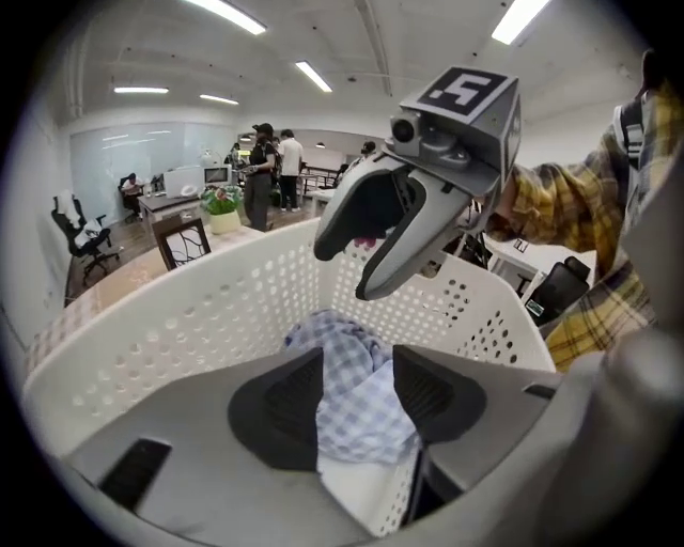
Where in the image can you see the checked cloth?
[352, 374]

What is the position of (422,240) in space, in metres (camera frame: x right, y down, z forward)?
(0.043, -0.017, 0.097)

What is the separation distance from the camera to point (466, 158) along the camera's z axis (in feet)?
0.291

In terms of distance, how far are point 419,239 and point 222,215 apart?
70.8 cm

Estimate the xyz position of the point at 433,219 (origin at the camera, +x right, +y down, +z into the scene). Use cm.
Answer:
(5.1, -3.2, 9.6)

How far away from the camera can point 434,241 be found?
9.8 centimetres

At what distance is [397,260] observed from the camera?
0.327 ft

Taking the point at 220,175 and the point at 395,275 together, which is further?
the point at 220,175

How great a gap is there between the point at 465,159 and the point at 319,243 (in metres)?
0.133

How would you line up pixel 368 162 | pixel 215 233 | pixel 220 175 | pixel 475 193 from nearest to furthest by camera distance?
pixel 475 193
pixel 368 162
pixel 215 233
pixel 220 175

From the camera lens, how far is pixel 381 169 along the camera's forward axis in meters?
0.128

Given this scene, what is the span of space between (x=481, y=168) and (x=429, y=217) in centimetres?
5.8

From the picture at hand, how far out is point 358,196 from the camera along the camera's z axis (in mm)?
137

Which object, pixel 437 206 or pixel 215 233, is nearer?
pixel 437 206

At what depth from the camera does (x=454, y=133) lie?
86 millimetres

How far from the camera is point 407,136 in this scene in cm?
10.2

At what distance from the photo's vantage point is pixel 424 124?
3.70 inches

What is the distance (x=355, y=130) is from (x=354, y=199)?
4619 millimetres
